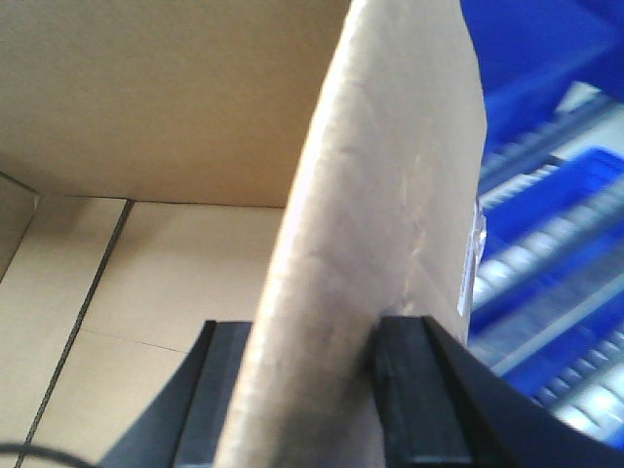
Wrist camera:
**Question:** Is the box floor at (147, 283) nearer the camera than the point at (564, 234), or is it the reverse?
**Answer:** box floor at (147, 283)

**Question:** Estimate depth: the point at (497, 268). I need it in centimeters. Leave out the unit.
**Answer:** 52.6

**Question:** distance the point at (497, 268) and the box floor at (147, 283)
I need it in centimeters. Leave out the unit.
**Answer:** 36.6

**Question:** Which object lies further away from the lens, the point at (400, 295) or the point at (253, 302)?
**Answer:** point at (253, 302)

